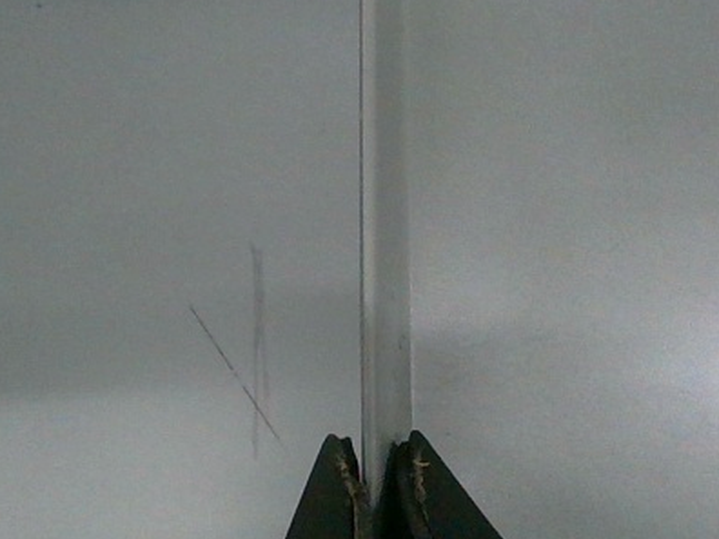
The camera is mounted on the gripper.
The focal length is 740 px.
Query: Where along the depth axis is the point at [458, 225], counting from the camera (cm)? Roughly is fine. Leave out the unit.
Result: 12
Query: How far off is the point at [522, 452] from whoever took this picture (cm)? Roughly is fine. Leave out the unit.
Result: 11
Query: In this photo, does the point at [494, 28] lie less than 28 cm from the point the shot was taken from?
Result: yes
Query: The point at [699, 474] — depth (cm)? Roughly is fine. Leave out the unit.
Result: 11
Query: Which of the point at [371, 138] and the point at [369, 498] is at the greater distance from the camera?
Result: point at [371, 138]
Query: What's the z-distance of the point at [554, 276] from the camera (cm)? Roughly is fine. Leave out the unit.
Result: 12
